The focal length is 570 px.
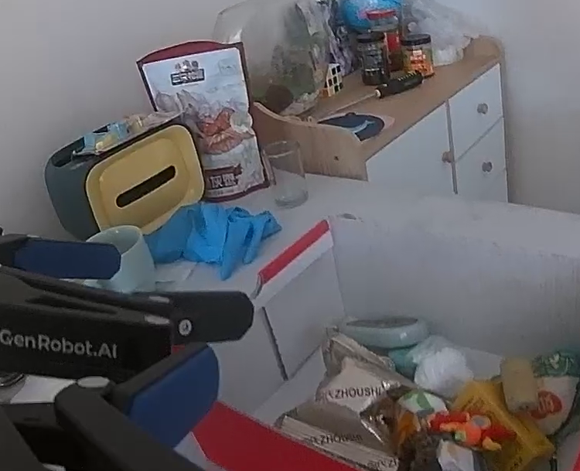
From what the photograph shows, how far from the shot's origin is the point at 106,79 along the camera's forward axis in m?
0.887

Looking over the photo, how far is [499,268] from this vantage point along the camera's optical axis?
416mm

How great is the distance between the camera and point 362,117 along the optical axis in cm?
95.8

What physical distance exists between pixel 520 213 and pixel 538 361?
30.4 centimetres

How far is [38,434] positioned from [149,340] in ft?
0.272

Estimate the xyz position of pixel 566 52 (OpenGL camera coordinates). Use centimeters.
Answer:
(59.3, 40.3, -111.1)

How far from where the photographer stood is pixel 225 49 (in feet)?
2.478

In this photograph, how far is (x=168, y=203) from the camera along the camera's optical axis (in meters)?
0.786

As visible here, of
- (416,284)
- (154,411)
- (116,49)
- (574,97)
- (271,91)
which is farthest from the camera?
(574,97)

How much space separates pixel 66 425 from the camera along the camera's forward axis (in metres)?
0.082

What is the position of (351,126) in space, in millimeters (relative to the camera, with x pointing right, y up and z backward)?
(99, 179, -935)

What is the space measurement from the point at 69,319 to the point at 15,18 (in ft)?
2.499

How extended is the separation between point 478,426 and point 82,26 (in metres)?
0.807

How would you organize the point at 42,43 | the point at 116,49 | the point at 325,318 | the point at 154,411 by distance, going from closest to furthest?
the point at 154,411, the point at 325,318, the point at 42,43, the point at 116,49

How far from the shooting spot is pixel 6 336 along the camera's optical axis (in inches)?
5.73

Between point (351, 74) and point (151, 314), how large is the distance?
1158 mm

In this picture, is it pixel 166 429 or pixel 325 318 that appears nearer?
pixel 166 429

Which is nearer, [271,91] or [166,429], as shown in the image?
[166,429]

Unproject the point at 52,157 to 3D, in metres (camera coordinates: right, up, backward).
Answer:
(-0.340, 0.105, -0.764)

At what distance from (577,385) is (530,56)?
1.014m

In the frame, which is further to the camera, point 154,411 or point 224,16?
point 224,16

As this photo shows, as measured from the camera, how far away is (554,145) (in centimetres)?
124.0

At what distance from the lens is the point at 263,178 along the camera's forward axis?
0.862 m
